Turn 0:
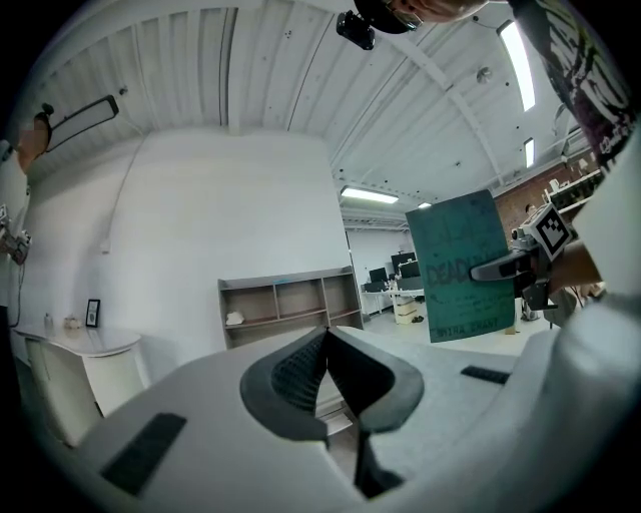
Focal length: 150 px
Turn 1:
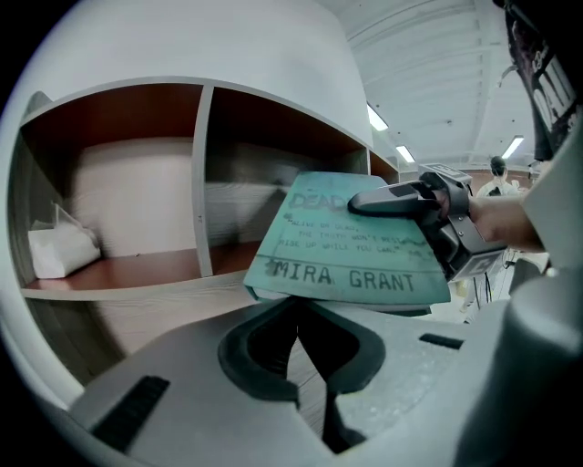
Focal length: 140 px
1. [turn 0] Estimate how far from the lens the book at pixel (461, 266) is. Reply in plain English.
The range from the camera to the book at pixel (461, 266) is 0.21 m.
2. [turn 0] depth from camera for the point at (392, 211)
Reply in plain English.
The range from the camera to the point at (392, 211) is 3.95 m.
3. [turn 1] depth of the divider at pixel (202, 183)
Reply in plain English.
The estimated depth of the divider at pixel (202, 183) from the camera is 0.11 m.
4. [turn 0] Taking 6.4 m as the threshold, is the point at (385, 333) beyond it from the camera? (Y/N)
N
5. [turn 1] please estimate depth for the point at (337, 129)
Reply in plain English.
The point at (337, 129) sits 0.20 m from the camera.
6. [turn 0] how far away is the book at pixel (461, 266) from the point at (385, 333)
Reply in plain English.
The distance separating the point at (385, 333) and the book at pixel (461, 266) is roughly 3.10 m.
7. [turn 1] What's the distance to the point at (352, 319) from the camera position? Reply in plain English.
The point at (352, 319) sits 0.06 m from the camera.
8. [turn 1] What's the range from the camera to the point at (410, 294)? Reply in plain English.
The estimated depth of the point at (410, 294) from the camera is 0.08 m.
